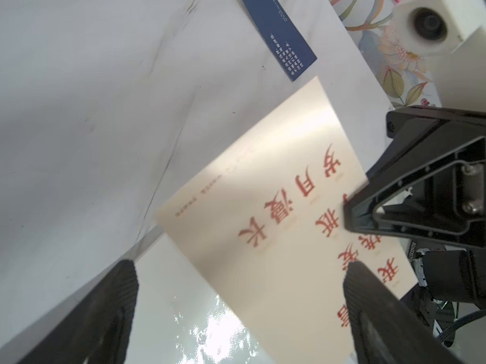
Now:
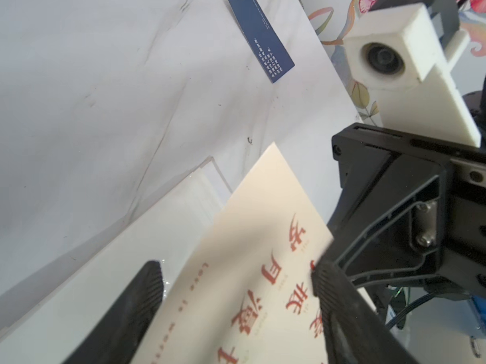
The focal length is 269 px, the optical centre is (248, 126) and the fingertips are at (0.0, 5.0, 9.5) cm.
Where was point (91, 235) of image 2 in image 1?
[96, 273]
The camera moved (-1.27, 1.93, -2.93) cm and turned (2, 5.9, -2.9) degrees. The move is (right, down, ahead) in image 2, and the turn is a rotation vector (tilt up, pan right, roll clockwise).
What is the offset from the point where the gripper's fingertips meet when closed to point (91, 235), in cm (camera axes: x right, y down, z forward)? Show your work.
Same point in image 1: (96, 273)
Lens distortion: small
Without the rotation = (96, 273) rotated by (-2, -5.9, 2.9) degrees = (45, 287)
Parallax in y = 287 - 235 = 52 px
Pixels from centre = 287 - 126 = 161 px
Depth = (focal length * move down - pixels from centre * move ahead) / parallax = (269 * 1.93 - 161 * (-2.93)) / 52 = (519.17 - (-471.73)) / 52 = 990.9 / 52 = 19.1 cm
Right of the camera ~ -11.2 cm
Down from the camera ~ 7.3 cm
From the fingertips = (right, down, depth) - fingertips = (-11.2, 7.3, 19.1) - (0.0, 5.0, 9.5) = (-11.2, 2.3, 9.6) cm
Is that point where the fingertips would close? no
